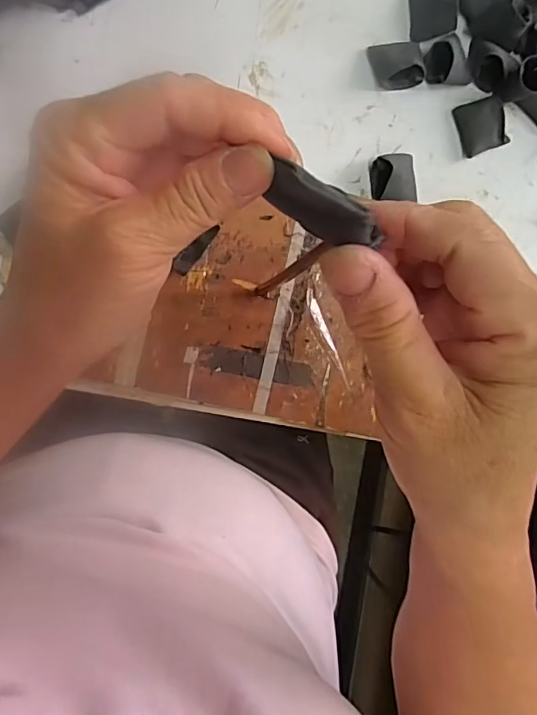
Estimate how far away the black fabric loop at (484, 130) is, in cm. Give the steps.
Edge pixels: (475, 100), (489, 150)
Physical span ≈ 4.2 cm
Apparent span = sqrt((489 - 475)^2 + (150 - 100)^2) = 52 px
Focal length ≈ 510 px
Depth = focal length * physical span / apparent span = 510 * 4.2 / 52 = 41.2 cm
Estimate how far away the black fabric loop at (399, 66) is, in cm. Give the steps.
Edge pixels: (369, 64), (424, 64)
Physical span ≈ 4.4 cm
Apparent span = 424 - 369 = 55 px
Depth = focal length * physical span / apparent span = 510 * 4.4 / 55 = 40.8 cm
